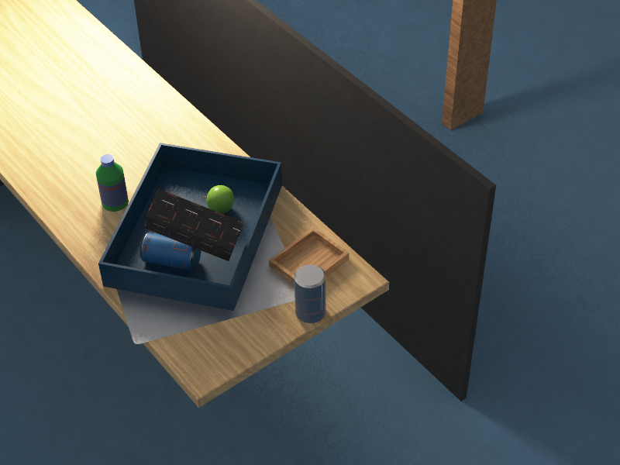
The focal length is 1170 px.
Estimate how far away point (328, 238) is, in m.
2.64
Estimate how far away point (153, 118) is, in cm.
296.2
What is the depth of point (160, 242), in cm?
256.9
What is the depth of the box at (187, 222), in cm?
249.1
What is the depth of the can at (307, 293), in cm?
245.3
